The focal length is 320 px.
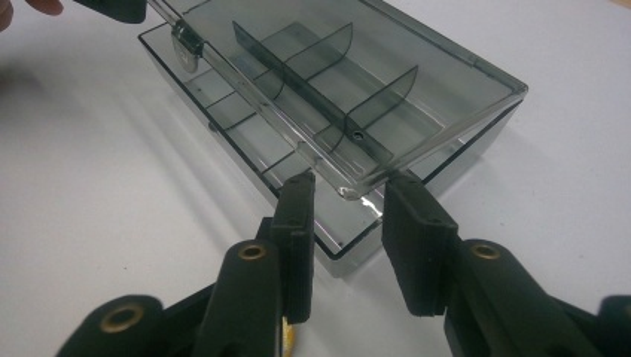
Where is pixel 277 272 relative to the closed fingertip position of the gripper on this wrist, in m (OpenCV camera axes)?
(-0.016, 0.011, -0.051)

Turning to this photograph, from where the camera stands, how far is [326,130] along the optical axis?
0.200 metres

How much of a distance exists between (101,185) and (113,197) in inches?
0.51

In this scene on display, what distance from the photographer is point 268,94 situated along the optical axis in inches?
8.65

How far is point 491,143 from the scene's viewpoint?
189 mm

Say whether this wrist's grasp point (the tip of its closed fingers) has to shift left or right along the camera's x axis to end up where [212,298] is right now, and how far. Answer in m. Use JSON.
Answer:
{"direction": "left", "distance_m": 0.027}

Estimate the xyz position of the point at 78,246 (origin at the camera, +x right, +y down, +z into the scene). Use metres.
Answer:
(-0.128, 0.037, 0.173)

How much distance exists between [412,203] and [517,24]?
253 mm

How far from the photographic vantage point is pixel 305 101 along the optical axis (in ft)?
0.690

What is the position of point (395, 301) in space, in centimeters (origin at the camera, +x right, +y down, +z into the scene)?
(3.8, 5.8, 15.2)

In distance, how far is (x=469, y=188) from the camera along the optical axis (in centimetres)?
18.2

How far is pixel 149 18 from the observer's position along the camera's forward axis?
0.281 metres

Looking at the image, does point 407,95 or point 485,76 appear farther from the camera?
point 407,95

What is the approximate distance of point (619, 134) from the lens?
19.6 cm

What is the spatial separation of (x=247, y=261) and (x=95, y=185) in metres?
0.175

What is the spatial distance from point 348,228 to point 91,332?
0.433 feet

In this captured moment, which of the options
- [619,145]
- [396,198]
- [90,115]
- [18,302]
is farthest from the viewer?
[90,115]

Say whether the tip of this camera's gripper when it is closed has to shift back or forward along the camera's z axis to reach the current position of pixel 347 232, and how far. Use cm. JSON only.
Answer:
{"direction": "forward", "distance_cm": 5.8}

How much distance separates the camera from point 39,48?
265mm

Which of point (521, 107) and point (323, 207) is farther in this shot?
point (521, 107)

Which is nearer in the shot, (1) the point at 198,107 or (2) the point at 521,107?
(1) the point at 198,107

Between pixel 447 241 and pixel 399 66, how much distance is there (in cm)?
16.5

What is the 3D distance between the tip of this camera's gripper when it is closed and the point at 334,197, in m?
0.070

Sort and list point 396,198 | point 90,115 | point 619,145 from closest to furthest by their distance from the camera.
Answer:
1. point 396,198
2. point 619,145
3. point 90,115

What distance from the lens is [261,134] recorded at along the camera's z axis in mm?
205

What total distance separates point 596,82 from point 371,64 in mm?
152

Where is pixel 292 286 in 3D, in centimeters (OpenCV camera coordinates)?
(-0.5, 2.4, 7.2)
